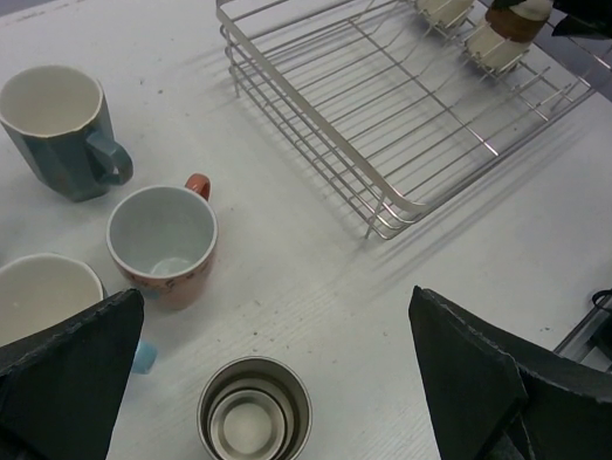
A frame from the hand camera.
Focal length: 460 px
<question>Quick one: depth of the point at (575, 247)? (in mm) No need to be exact. Write numbers in words.</question>
<answer>five hundred twenty-three millimetres</answer>
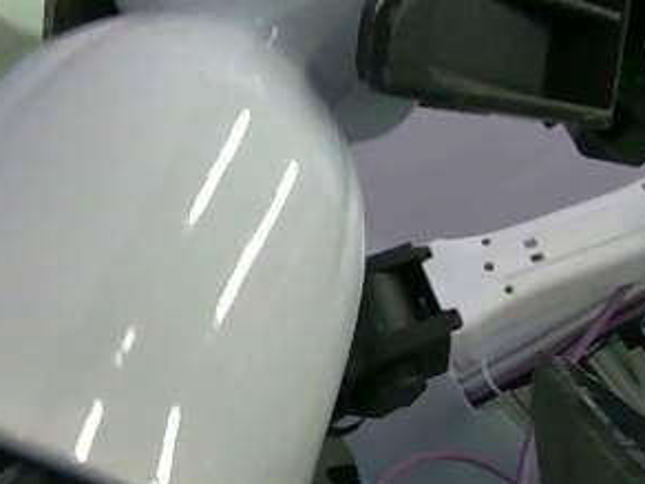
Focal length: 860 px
<question>Quick one: depth of the point at (213, 332)? (in mm) No need to be exact. Write numbers in words.</question>
<answer>one hundred twenty-one millimetres</answer>
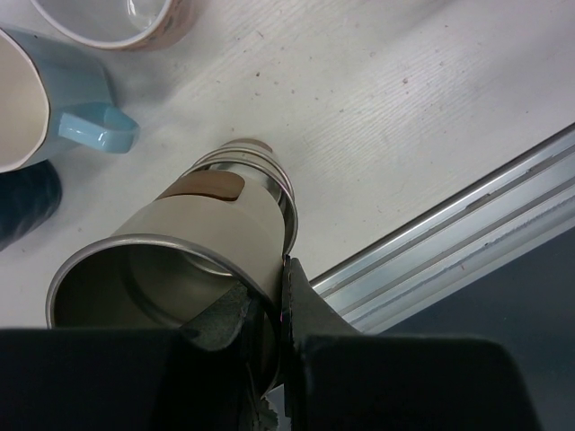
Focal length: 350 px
<question>Quick one: depth of the point at (24, 102)? (in mm) No need to be exact. Write numbers in words.</question>
<answer>two hundred one millimetres</answer>
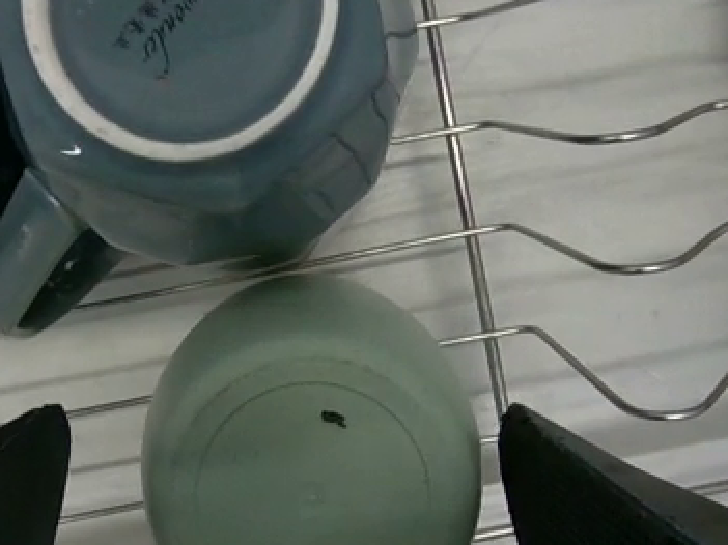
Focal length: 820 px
<question>Quick one: depth of the point at (339, 394)? (in mm) No need to be exact. Write numbers in words.</question>
<answer>one hundred twenty-six millimetres</answer>
